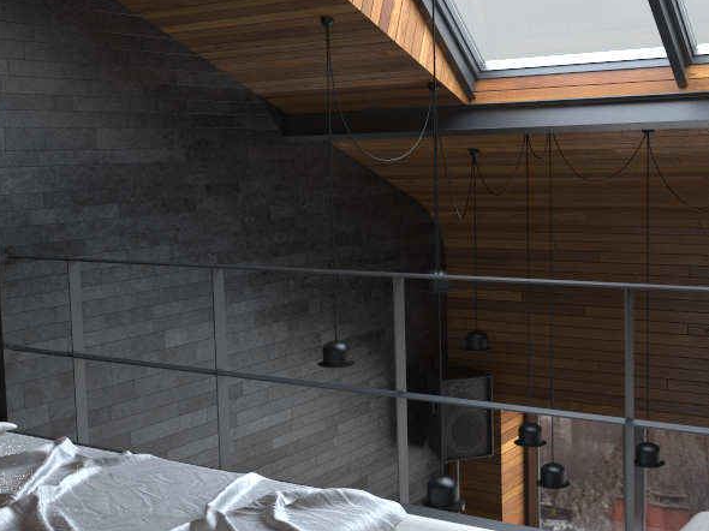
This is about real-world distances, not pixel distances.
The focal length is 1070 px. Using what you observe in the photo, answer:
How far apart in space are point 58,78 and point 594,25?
2.96m

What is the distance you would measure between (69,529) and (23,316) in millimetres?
3585

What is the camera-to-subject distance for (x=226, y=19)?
5.96 meters

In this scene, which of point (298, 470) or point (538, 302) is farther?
point (538, 302)

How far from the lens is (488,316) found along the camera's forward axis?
9.08 metres

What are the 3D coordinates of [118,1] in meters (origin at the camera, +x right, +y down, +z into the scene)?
(-1.33, -1.48, 5.98)

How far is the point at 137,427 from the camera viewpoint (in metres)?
6.22

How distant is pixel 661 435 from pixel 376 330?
257 centimetres

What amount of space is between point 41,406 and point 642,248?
15.6 feet

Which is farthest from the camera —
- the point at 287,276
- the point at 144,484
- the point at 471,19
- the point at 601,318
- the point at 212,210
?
the point at 601,318

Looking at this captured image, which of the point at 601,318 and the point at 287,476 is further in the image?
the point at 601,318

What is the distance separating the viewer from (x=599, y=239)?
839cm

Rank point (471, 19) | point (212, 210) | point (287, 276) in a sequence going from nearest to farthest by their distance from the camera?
point (471, 19)
point (212, 210)
point (287, 276)

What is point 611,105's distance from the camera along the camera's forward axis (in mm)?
6065

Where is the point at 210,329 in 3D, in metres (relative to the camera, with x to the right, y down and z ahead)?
(-0.91, 0.41, 6.73)

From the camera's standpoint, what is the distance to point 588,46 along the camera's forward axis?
6134 millimetres

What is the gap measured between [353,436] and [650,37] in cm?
378

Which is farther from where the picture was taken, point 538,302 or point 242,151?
point 538,302

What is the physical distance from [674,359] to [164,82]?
4.46 meters

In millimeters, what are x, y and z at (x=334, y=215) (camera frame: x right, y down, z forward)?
(-146, -366, 7822)

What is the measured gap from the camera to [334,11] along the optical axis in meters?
5.61

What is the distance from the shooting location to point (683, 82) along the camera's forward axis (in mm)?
5812

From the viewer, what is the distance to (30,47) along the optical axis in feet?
18.0
